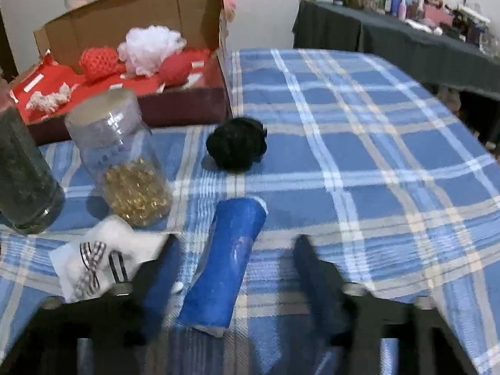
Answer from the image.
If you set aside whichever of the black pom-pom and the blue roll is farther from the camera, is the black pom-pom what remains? No.
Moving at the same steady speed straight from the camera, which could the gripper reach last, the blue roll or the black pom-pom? The black pom-pom.
